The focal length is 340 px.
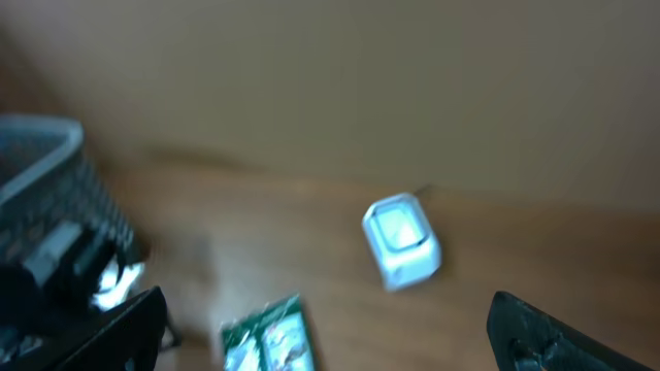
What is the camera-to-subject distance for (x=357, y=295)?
563 millimetres

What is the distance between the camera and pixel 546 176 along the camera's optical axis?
584 millimetres

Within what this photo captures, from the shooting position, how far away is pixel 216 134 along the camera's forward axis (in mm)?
769

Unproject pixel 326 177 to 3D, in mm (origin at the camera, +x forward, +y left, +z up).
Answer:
(765, 1, 16)

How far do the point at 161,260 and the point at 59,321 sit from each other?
1.084 ft

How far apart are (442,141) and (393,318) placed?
1.027ft

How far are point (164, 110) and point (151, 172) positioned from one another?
22.9cm

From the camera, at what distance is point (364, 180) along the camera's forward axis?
73.3 centimetres

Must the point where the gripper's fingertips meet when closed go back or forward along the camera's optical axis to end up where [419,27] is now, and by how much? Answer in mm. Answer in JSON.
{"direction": "forward", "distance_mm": 370}

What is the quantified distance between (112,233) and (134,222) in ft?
0.511

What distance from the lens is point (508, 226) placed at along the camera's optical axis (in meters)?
0.614

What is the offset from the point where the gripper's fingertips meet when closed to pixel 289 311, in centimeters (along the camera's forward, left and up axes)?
(46.1, 6.2, -17.7)

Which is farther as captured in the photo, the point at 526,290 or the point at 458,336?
the point at 526,290

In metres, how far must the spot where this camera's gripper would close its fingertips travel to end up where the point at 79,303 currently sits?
0.422

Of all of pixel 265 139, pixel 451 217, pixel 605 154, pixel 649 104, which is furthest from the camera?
pixel 265 139

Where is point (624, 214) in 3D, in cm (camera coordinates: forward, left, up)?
(59.1, -53.1, -5.4)

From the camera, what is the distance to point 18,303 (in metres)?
0.314

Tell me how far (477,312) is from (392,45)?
0.426 metres

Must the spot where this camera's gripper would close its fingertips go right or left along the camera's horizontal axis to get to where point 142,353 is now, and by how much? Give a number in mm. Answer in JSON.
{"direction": "left", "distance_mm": 46}

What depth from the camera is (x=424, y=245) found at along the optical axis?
0.537m

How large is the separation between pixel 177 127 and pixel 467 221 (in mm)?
674

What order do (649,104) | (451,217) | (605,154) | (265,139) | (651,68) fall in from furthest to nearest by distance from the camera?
1. (265,139)
2. (451,217)
3. (605,154)
4. (649,104)
5. (651,68)

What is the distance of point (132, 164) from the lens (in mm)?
956

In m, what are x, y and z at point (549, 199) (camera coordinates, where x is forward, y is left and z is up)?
(0.617, -0.414, -0.027)

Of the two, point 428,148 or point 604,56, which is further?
point 428,148

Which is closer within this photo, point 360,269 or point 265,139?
point 360,269

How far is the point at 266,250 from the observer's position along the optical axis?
2.161ft
